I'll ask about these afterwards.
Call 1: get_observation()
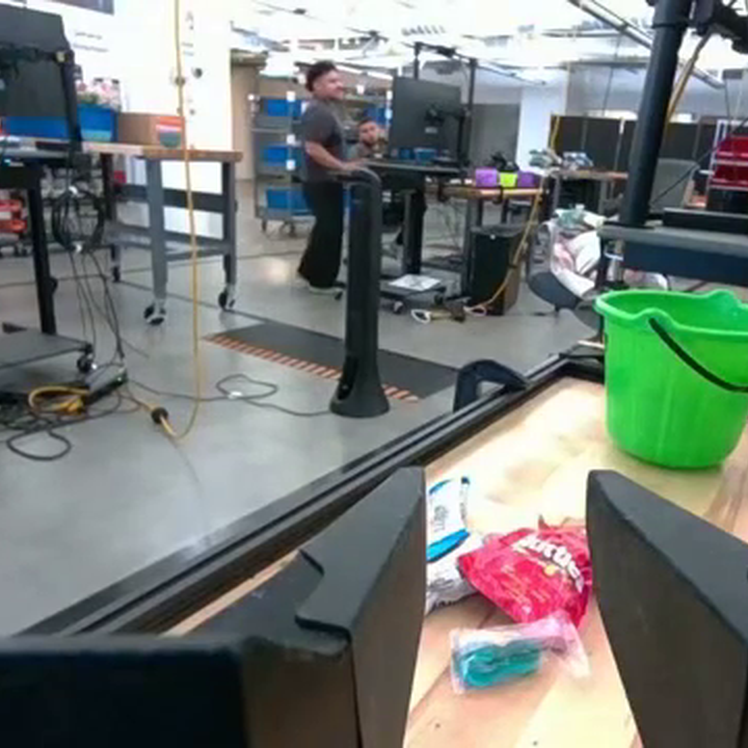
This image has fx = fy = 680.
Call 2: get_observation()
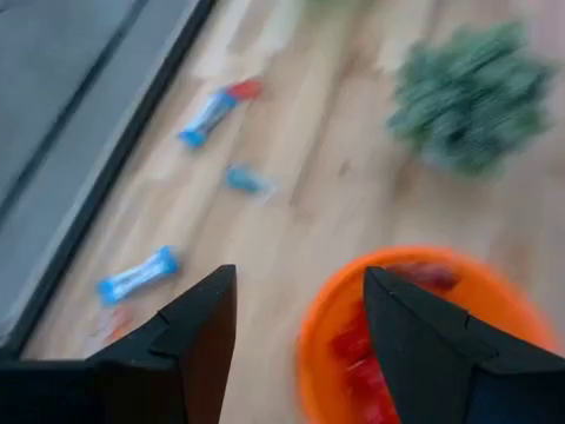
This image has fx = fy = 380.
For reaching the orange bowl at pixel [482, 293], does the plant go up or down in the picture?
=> down
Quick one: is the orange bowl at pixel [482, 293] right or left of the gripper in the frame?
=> right
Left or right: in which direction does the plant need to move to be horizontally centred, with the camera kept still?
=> left
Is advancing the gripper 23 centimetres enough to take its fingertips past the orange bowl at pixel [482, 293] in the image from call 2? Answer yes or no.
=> yes
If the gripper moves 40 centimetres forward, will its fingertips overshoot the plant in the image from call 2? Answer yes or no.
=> yes
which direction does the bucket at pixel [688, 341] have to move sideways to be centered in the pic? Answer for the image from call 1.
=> left
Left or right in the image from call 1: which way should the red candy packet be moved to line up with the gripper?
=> left
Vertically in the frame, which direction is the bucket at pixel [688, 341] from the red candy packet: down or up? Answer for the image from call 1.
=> up
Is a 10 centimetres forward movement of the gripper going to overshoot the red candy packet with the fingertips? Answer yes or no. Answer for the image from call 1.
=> no
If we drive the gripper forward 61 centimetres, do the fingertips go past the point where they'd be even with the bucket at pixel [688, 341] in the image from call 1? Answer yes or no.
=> yes
